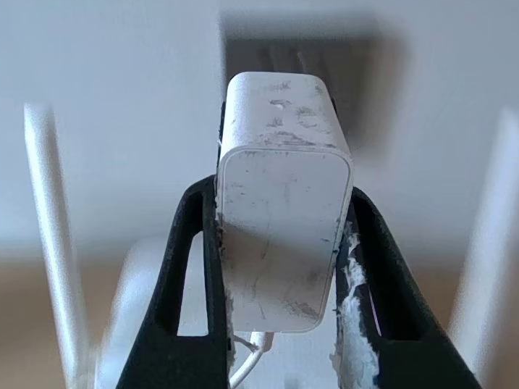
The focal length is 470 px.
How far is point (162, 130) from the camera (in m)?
0.327
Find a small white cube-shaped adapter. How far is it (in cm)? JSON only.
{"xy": [286, 161], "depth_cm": 10.5}
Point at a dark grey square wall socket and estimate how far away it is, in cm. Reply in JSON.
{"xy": [337, 47], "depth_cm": 28.9}
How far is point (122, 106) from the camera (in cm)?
31.5
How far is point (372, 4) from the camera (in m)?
0.273
